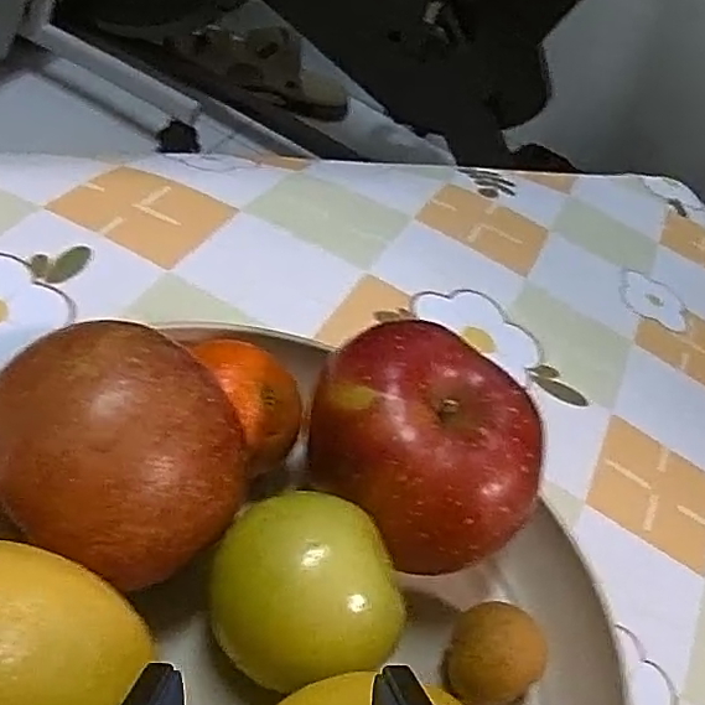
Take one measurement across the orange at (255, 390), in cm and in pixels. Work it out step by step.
Physical size ≈ 3.5 cm
Edges: (230, 338), (287, 454)
Size in the image = √((287 - 230)² + (454 - 338)²) = 129 px
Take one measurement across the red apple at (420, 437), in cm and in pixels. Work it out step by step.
Physical size ≈ 6.5 cm
Edges: (336, 352), (515, 533)
Size in the image = √((515 - 336)² + (533 - 352)²) = 255 px
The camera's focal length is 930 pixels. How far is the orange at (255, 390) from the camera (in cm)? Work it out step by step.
Distance = focal length · physical size / size in the image = 930 · 3.5 / 129 = 25.2 cm
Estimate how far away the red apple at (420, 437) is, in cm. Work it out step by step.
Distance = focal length · physical size / size in the image = 930 · 6.5 / 255 = 23.7 cm
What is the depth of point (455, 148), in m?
1.147
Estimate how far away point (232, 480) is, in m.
0.209
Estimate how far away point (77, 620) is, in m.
0.169
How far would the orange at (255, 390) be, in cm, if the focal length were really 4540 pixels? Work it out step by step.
Distance = focal length · physical size / size in the image = 4540 · 3.5 / 129 = 123.2 cm
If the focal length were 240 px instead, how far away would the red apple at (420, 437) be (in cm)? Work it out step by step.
Distance = focal length · physical size / size in the image = 240 · 6.5 / 255 = 6.1 cm
